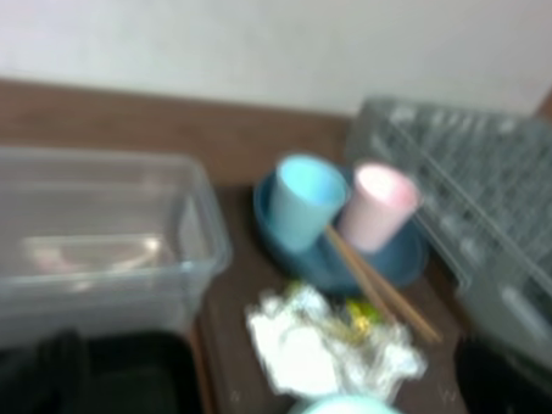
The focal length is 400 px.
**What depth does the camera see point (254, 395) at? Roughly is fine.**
314 mm.

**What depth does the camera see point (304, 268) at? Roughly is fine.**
391 mm.

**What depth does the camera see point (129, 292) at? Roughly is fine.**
268 mm.

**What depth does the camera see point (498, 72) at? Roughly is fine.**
859 mm.

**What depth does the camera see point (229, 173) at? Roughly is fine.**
535 mm.

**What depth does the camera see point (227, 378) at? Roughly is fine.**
318 mm.

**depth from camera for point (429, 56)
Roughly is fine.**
770 mm.

